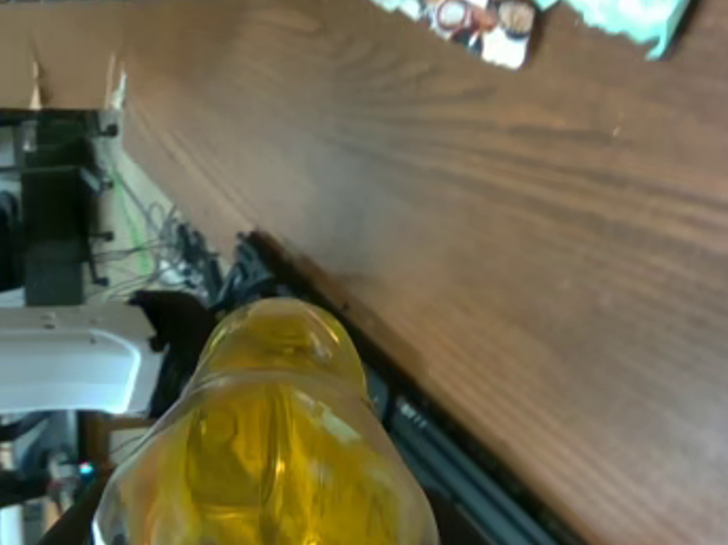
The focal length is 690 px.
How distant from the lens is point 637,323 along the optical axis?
0.345 meters

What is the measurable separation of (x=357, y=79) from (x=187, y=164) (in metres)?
0.336

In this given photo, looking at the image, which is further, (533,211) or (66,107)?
(66,107)

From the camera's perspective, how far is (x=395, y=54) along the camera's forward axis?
46.3 centimetres

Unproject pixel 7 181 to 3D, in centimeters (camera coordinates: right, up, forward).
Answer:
(-185.7, 47.7, 338.9)

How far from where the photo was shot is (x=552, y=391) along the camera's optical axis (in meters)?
0.390

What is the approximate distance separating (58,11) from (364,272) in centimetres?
60.9

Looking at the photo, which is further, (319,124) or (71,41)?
(71,41)

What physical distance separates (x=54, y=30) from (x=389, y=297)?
2.090 ft

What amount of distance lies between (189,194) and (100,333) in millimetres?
377

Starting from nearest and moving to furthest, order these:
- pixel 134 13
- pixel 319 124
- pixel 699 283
pixel 699 283
pixel 319 124
pixel 134 13

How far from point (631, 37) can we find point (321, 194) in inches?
10.91

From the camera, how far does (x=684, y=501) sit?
1.100 feet

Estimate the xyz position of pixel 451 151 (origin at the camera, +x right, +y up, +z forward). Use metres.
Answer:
(0.052, 0.075, 0.433)

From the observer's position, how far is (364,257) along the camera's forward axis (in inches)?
20.37

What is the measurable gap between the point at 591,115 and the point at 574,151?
0.064 ft

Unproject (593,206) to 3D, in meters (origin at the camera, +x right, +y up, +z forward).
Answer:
(0.113, 0.033, 0.357)

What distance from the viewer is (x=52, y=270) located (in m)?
3.510

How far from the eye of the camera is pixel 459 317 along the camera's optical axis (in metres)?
0.442

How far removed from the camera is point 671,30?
0.986ft

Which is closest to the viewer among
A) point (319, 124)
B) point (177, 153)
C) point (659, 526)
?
point (659, 526)

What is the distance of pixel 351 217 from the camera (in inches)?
20.66
